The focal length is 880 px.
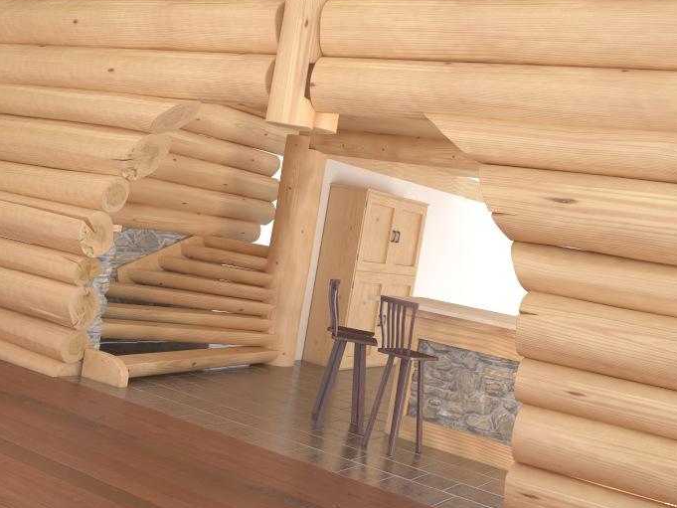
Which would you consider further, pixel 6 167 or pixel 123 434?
pixel 6 167

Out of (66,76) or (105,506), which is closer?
(105,506)

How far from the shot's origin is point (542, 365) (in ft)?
19.6

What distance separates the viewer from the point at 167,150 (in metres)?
8.51

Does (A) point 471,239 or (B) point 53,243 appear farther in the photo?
(A) point 471,239

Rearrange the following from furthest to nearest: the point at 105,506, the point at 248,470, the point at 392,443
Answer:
the point at 392,443
the point at 248,470
the point at 105,506

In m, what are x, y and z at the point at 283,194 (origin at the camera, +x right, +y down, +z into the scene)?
(-0.69, -0.76, 11.12)

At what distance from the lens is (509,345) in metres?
7.78

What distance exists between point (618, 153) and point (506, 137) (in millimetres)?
778

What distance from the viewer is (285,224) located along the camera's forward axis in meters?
11.1

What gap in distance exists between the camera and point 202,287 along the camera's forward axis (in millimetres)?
10909

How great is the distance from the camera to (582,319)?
577cm

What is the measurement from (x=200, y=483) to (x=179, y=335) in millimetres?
4057

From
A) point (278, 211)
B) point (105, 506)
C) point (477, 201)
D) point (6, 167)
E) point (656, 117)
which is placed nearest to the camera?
point (105, 506)

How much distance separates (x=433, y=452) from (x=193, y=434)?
7.19 ft

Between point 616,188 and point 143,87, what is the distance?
4.42 metres

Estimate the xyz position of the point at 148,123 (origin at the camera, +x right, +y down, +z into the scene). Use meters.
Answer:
(-1.73, -1.19, 7.99)

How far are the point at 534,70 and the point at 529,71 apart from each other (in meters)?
0.03

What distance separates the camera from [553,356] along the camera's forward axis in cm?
591

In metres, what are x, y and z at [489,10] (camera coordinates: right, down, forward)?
(1.07, -1.73, 6.26)

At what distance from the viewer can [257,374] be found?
10277mm

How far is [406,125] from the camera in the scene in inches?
373

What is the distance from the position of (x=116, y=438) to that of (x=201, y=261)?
4.87m
